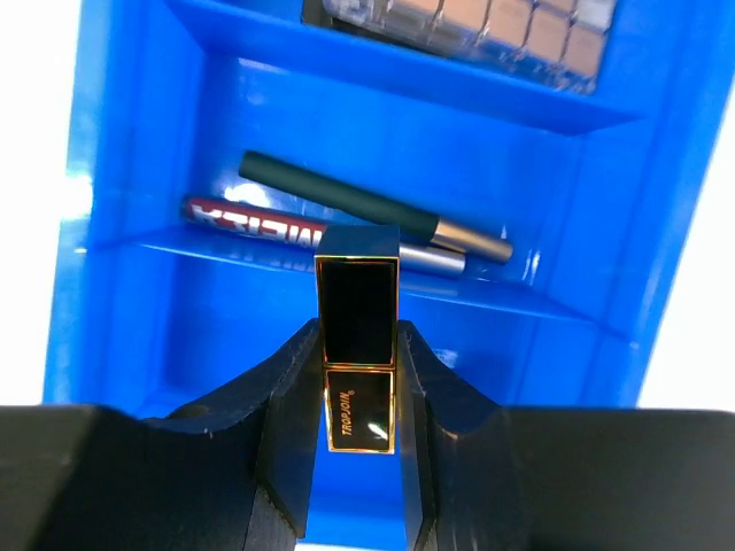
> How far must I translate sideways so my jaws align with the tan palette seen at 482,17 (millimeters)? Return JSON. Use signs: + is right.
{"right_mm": 48}
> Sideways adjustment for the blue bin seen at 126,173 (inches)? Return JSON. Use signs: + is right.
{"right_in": -3.0}
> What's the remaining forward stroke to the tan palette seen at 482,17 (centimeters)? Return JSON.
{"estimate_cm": 11.7}
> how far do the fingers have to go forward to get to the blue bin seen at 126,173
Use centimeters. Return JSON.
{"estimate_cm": 3.5}
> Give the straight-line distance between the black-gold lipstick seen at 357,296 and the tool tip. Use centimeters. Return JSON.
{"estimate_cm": 2.3}
